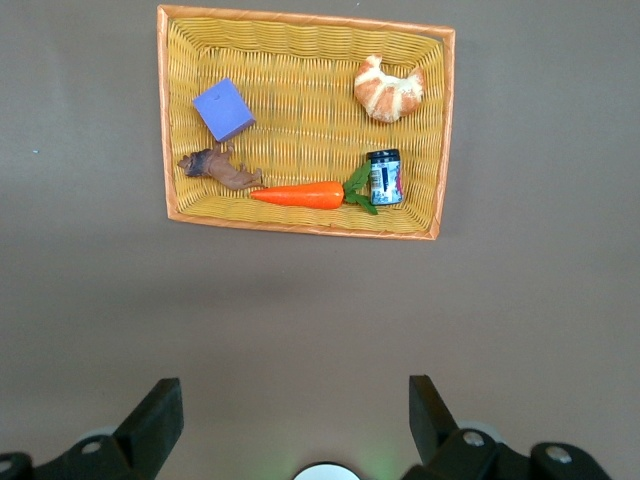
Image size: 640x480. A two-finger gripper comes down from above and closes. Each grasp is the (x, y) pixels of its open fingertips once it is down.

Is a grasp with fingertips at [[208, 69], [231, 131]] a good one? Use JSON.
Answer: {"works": false, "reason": "finger_hits_object"}

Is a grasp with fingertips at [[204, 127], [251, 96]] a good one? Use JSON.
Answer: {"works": true}

